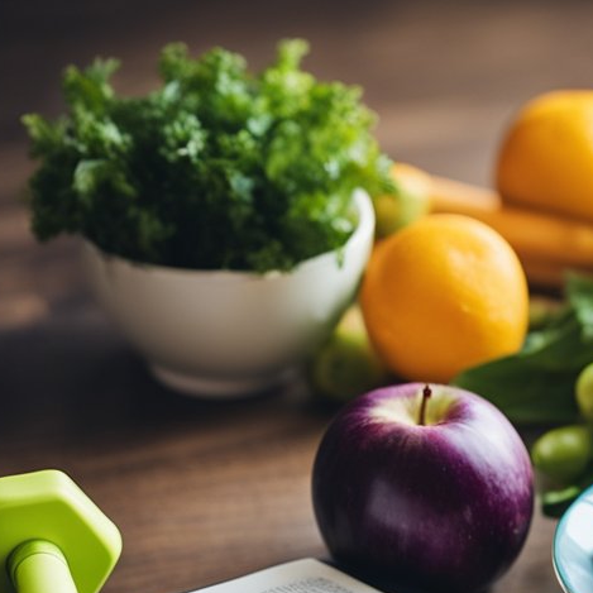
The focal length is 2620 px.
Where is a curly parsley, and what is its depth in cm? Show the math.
Location: (206, 163)
Endpoints: (33, 172), (387, 159)
Apparent size = √((387 − 33)² + (172 − 159)²) = 354 px
Physical size ≈ 14.7 cm
Distance = focal length × physical size ÷ apparent size = 2620 × 14.7 ÷ 354 = 108.8 cm
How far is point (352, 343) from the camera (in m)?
1.137
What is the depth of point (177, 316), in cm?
110.1
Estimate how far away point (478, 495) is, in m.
0.942
